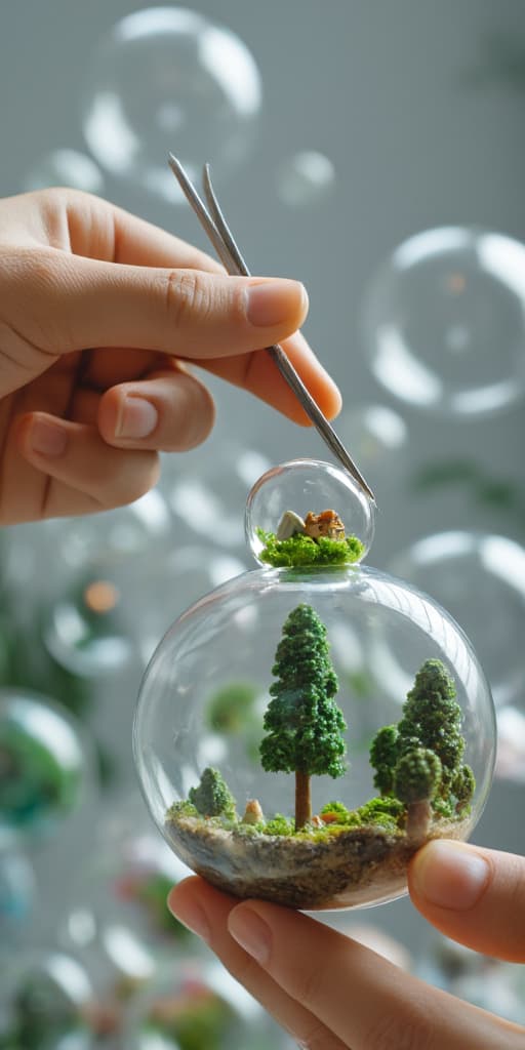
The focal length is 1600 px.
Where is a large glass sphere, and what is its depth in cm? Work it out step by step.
Position in the image: (313, 732)
Edges: (149, 804), (477, 662)
Size in the image = sqrt((477 - 149)**2 + (804 - 662)**2) = 357 px
True size ~ 7.2 cm
Distance = focal length * true size / size in the image = 1600 * 7.2 / 357 = 32.3 cm
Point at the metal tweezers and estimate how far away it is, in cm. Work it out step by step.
Position in the image: (238, 267)
Edges: (175, 157), (374, 499)
Size in the image = sqrt((374 - 175)**2 + (499 - 157)**2) = 396 px
True size ~ 8.9 cm
Distance = focal length * true size / size in the image = 1600 * 8.9 / 396 = 36.0 cm
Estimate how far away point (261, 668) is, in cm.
32.2
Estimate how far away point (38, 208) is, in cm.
40.8
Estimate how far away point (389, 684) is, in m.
0.323
